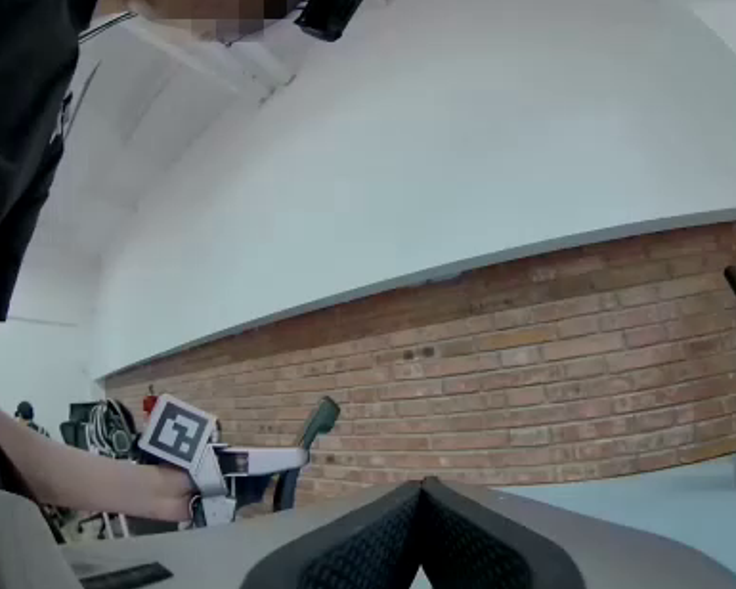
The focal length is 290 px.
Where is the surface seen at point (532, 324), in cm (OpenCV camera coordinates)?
(46.7, 7.8, 73.6)

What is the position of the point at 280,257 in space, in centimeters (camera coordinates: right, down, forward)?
(-34.7, -14.8, 115.6)

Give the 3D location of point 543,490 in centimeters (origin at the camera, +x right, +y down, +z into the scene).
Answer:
(45.3, 52.2, 56.9)

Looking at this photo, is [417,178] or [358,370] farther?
[358,370]

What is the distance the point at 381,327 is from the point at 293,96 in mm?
1337

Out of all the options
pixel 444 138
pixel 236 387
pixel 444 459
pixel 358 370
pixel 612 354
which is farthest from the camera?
pixel 236 387

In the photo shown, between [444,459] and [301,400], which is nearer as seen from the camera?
[444,459]

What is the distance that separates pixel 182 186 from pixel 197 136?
0.451 meters

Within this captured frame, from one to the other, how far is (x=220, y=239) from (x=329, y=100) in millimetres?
841

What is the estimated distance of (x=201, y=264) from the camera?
1.511m

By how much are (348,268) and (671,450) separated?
1.115 meters

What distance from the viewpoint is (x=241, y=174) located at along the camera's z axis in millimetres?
1484

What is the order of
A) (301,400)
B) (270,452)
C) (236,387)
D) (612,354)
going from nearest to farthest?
(270,452) < (612,354) < (301,400) < (236,387)

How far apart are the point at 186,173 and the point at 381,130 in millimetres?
1697

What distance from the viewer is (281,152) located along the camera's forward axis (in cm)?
133.4

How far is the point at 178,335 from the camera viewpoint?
1.533 metres

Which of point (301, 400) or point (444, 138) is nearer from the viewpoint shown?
point (444, 138)

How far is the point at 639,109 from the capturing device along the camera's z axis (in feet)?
1.786

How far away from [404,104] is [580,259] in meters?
0.832

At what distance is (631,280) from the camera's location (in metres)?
0.604

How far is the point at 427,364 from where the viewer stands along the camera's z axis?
88.6 centimetres

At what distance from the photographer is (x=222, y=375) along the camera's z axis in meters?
1.473

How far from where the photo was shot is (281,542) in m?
0.062
